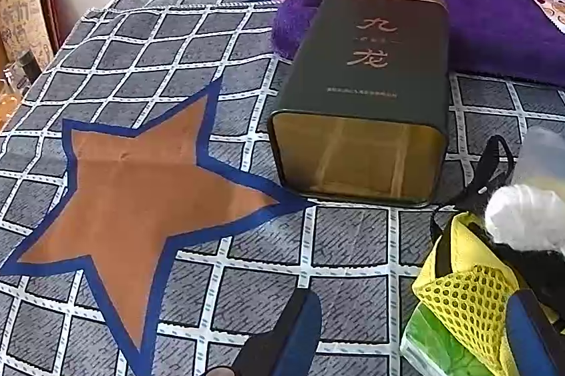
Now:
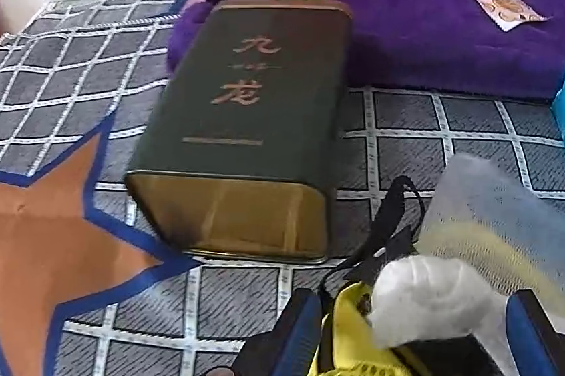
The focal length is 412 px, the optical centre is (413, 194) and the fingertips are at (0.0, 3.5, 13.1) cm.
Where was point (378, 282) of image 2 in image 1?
[491, 202]
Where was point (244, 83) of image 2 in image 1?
[372, 51]
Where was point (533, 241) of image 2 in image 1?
out of view
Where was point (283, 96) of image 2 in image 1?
[407, 63]
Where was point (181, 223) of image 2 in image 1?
[300, 168]
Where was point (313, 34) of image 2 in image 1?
[421, 19]
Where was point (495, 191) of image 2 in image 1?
[564, 158]
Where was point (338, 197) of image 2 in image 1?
[444, 152]
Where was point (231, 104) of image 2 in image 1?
[364, 66]
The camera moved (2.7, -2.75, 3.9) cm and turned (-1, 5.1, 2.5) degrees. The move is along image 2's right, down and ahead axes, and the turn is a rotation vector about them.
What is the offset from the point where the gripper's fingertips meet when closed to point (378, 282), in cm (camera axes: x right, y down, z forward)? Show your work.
In image 1: (491, 202)
Lens distortion: small
Without the rotation = (491, 202) rotated by (1, -5.1, -2.5) degrees = (454, 192)
Parallax in y = 192 - 282 = -90 px
Pixels from centre = 192 - 194 = -2 px
Depth = (focal length * move down - pixels from centre * move ahead) / parallax = (412 * (-2.75) - (-2) * 3.9) / (-90) = (-1133 - (-7.8)) / (-90) = -1125.2 / (-90) = 12.5 cm
Right of the camera = (x - centre x) * depth / focal length = (378 - 413) * 12.5 / 412 = -1.1 cm
Down from the camera = (y - centre y) * depth / focal length = (282 - 194) * 12.5 / 412 = 2.7 cm
From the fingertips = (right, down, depth) - fingertips = (-1.1, 2.7, 12.5) - (0.0, 3.5, 13.1) = (-1.1, -0.8, -0.6) cm
Between the fingers? yes
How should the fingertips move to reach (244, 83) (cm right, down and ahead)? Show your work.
In image 1: (372, 51)
Lens distortion: too large to triangulate
Depth: about 14.9 cm
Right of the camera: about -6.7 cm
Down from the camera: about -4.4 cm
From the fingertips = (right, down, depth) - fingertips = (-6.7, -4.4, 14.9) - (0.0, 3.5, 13.1) = (-6.7, -7.9, 1.8) cm
Between the fingers? no
